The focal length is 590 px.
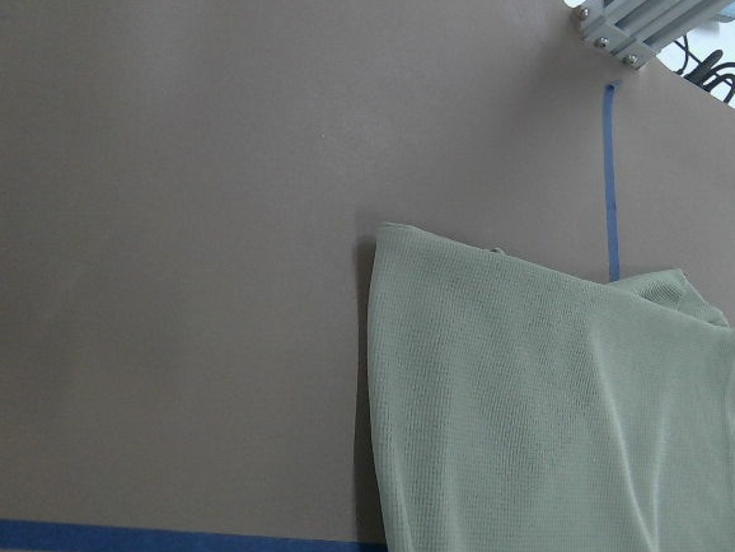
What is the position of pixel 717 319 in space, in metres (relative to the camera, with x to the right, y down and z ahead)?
(0.267, 0.033, 0.450)

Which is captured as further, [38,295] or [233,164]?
[233,164]

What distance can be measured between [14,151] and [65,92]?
37 millimetres

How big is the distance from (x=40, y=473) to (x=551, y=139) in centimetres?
35.9

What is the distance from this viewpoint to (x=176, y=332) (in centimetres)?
25.6

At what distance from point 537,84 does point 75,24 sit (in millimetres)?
297

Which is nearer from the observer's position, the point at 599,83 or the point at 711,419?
the point at 711,419

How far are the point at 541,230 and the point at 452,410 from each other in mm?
143

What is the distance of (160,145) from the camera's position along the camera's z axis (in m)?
0.276

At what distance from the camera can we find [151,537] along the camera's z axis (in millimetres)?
229

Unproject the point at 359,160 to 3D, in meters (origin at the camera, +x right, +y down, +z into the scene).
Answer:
(-0.005, -0.064, 0.328)

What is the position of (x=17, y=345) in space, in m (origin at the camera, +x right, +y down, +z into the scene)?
(-0.134, 0.027, 0.226)

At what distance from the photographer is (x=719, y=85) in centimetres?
62.3

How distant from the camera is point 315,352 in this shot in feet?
0.932

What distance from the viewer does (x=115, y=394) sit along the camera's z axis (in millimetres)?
237

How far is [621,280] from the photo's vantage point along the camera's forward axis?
409 millimetres

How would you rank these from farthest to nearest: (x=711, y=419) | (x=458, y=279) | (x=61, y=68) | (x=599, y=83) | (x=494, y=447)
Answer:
(x=599, y=83) → (x=711, y=419) → (x=458, y=279) → (x=494, y=447) → (x=61, y=68)

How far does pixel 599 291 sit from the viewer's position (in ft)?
1.289

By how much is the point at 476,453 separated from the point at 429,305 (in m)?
0.081

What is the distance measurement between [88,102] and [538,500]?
0.300 meters

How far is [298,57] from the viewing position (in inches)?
12.91

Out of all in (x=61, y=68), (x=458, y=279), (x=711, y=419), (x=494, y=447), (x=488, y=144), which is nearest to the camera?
(x=61, y=68)

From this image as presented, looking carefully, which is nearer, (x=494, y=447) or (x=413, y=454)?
(x=413, y=454)
